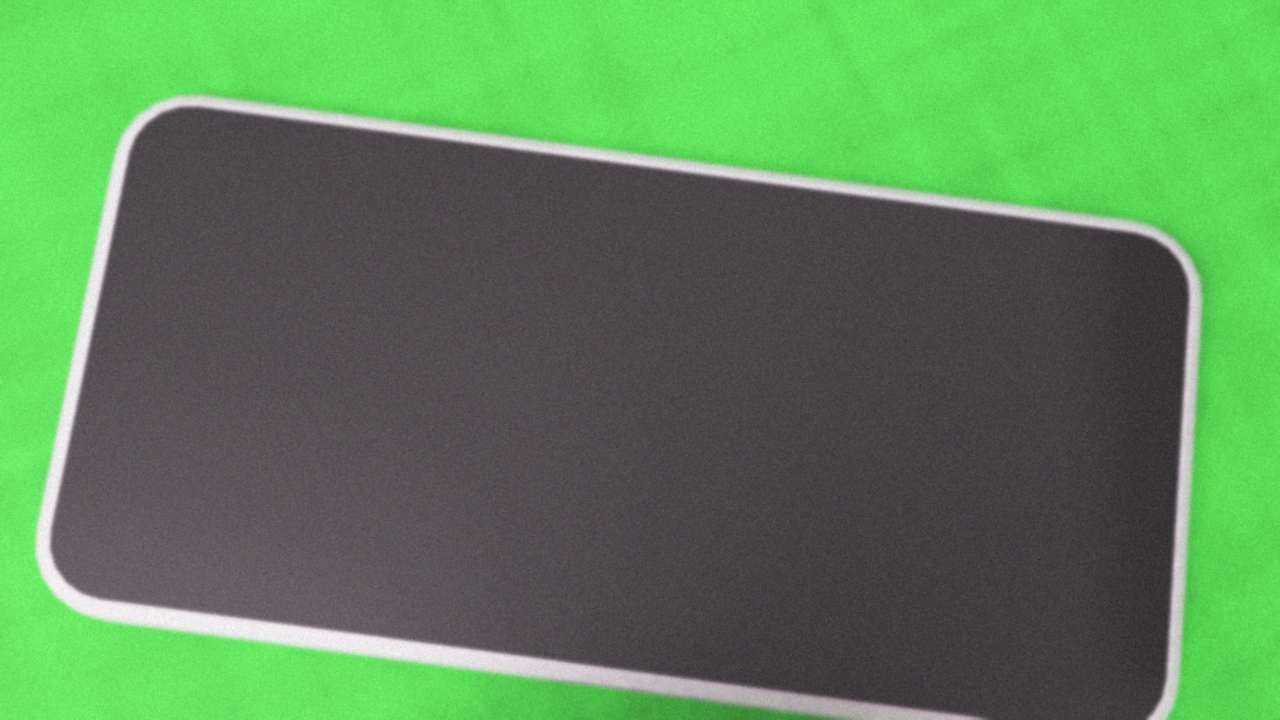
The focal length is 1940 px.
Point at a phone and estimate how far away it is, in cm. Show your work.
Location: (628, 422)
Endpoints: (76, 348), (1189, 497)
Apparent size = √((1189 − 76)² + (497 − 348)²) = 1123 px
Physical size ≈ 15.6 cm
Distance from the camera = focal length × physical size ÷ apparent size = 1940 × 15.6 ÷ 1123 = 26.9 cm
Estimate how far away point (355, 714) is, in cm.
26.6
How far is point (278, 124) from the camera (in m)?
0.278
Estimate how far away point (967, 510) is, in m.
0.268
